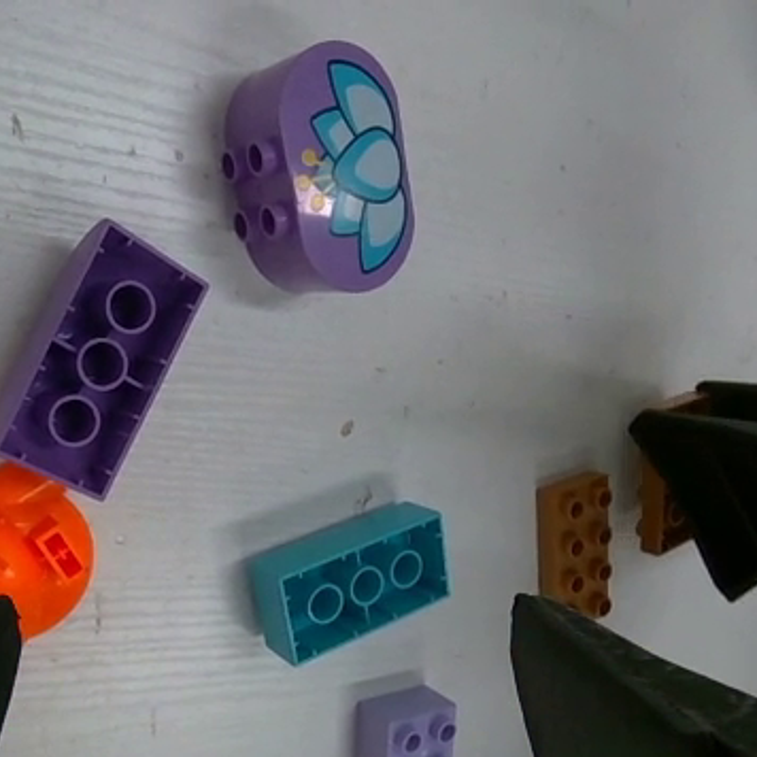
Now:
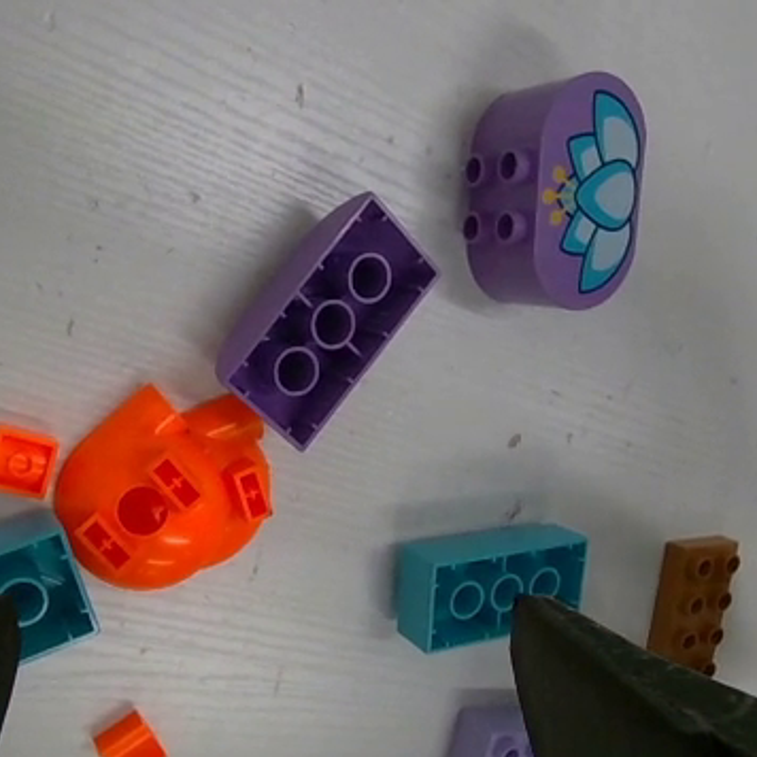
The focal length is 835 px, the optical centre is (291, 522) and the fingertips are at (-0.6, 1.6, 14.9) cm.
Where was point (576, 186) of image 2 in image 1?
[332, 166]
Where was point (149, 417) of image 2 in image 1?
out of view
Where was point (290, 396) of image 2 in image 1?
[74, 447]
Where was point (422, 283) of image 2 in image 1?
[190, 300]
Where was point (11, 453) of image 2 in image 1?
out of view
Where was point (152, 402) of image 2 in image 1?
out of view
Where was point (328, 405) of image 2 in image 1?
[120, 446]
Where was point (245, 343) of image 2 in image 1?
[11, 405]
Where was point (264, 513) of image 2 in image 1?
[82, 569]
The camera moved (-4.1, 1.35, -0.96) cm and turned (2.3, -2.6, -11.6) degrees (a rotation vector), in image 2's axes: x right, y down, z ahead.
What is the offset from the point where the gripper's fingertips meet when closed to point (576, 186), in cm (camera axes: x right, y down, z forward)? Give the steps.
Same point in image 1: (332, 166)
Lens distortion: small
Without the rotation = (332, 166) rotated by (-2.3, 2.6, 11.6) degrees = (436, 222)
Parallax in x = 436 - 576 = -140 px
Pixels from centre = 436 - 291 = 145 px
Depth = (focal length · move right - pixels from centre · move ahead) / parallax = (835 · (-4.1) - 145 · (-0.96)) / (-140) = (-3423.5 - (-139.2)) / (-140) = -3284.3 / (-140) = 23.5 cm
Right of the camera = (x - centre x) · depth / focal length = (576 - 291) · 23.5 / 835 = 8.0 cm
Down from the camera = (y - centre y) · depth / focal length = (186 - 522) · 23.5 / 835 = -9.5 cm
From the fingertips = (right, down, depth) - fingertips = (8.0, -9.5, 23.5) - (-0.6, 1.6, 14.9) = (8.6, -11.1, 8.6) cm
Is that point where the fingertips would close? no
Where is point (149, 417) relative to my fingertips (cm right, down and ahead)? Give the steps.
Same point in image 1: out of view, so can't triangulate
Depth ≈ 22.1 cm
Right of the camera = (x - centre x) · depth / focal length = (149 - 291) · 22.1 / 835 = -3.8 cm
Down from the camera = (y - centre y) · depth / focal length = (417 - 522) · 22.1 / 835 = -2.8 cm
From the fingertips = (right, down, depth) - fingertips = (-3.8, -2.8, 22.1) - (-0.6, 1.6, 14.9) = (-3.2, -4.4, 7.2) cm
Is that point where the fingertips would close? no
